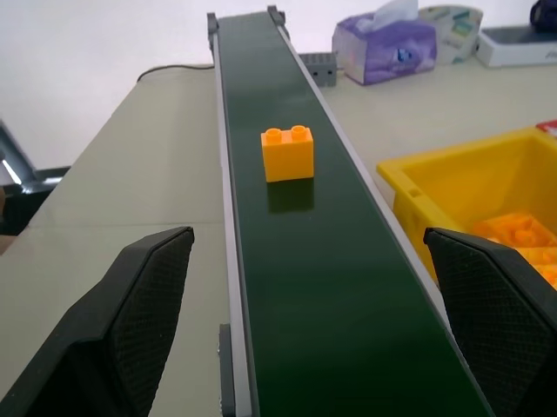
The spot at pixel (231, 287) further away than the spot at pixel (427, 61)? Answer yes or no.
no
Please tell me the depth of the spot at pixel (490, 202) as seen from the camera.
About 25 cm.
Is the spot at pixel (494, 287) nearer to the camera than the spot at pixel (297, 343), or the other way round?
I'd say the spot at pixel (494, 287).
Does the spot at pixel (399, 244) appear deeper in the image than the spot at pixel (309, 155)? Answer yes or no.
no
